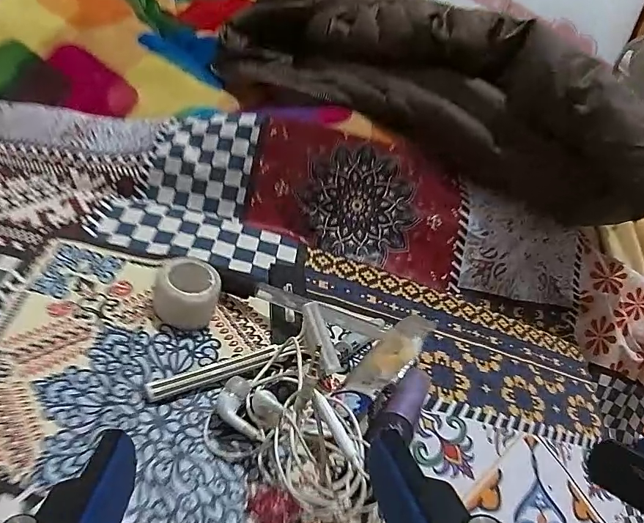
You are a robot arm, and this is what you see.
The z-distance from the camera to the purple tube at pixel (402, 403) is 23.6 cm.
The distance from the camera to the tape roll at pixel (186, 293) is 25.3 cm.
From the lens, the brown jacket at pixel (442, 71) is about 41.7 cm away.
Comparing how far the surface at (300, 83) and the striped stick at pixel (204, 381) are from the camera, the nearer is the striped stick at pixel (204, 381).
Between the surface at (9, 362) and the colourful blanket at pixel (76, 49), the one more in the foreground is the surface at (9, 362).
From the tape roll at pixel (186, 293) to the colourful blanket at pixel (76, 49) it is 41.2 cm.
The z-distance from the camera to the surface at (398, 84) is 42.2 cm.
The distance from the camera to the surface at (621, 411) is 39.7 cm.
